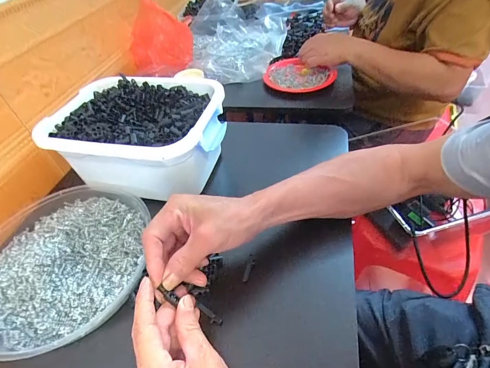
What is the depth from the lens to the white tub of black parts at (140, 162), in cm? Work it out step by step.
Opposite edges: (31, 132), (224, 137)
True span across the line of sight ≈ 30.5 cm
Span in the image = sqrt((224 - 31)^2 + (137 - 132)^2) = 193 px
Focal length ≈ 290 px
Distance = focal length * true span / span in the image = 290 * 30.5 / 193 = 45.8 cm
